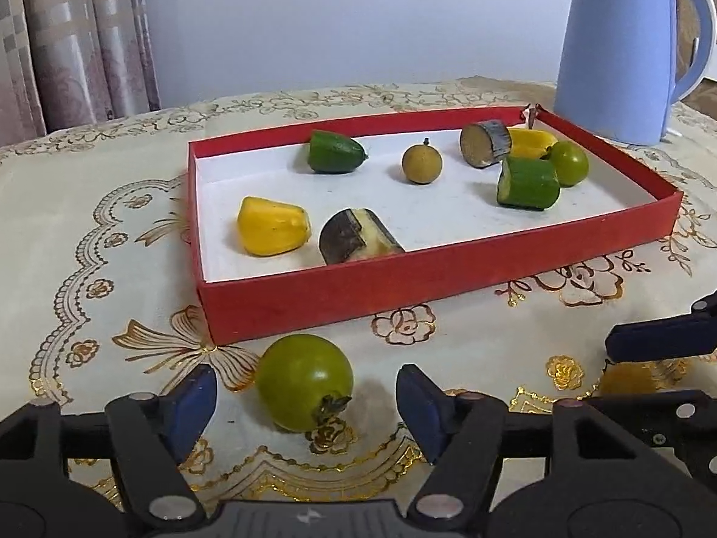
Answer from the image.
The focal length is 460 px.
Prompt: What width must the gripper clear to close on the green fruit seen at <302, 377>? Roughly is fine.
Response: about 32 millimeters

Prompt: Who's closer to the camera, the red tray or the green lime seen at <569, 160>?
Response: the red tray

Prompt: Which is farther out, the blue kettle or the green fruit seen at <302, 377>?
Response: the blue kettle

